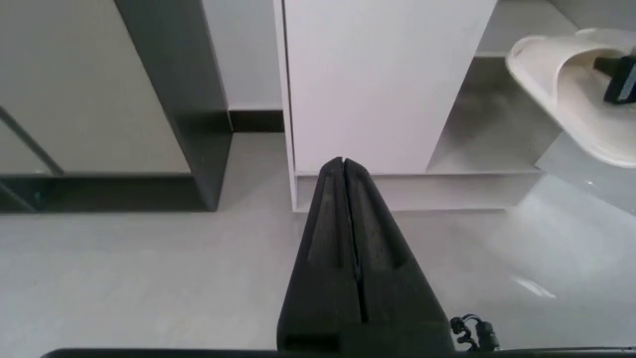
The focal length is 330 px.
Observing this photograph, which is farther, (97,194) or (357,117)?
(97,194)

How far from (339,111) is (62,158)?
540mm

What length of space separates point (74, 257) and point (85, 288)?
0.092 meters

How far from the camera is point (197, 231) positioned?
75.9 cm

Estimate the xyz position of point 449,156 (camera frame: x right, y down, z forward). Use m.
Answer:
(0.287, -0.058, 0.701)

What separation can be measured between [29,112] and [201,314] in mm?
464

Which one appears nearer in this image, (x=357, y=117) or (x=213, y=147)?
(x=357, y=117)

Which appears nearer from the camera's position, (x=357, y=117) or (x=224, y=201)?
(x=357, y=117)

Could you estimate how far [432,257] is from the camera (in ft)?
2.390

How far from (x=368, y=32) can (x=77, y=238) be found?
2.516 ft

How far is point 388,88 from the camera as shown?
509 millimetres

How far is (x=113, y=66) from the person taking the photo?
18.66 inches

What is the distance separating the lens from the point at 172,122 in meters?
0.563

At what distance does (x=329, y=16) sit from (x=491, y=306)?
0.631m

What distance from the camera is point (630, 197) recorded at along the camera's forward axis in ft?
1.931

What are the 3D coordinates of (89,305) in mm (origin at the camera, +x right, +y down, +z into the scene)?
(-456, 246, 649)

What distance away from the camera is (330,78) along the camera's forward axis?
1.627ft

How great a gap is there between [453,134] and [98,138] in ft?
2.372

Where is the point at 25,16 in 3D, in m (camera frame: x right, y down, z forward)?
(-0.375, -0.215, 0.418)

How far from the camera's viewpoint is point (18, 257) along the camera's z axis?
2.347ft

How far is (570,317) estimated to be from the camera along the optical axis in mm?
656
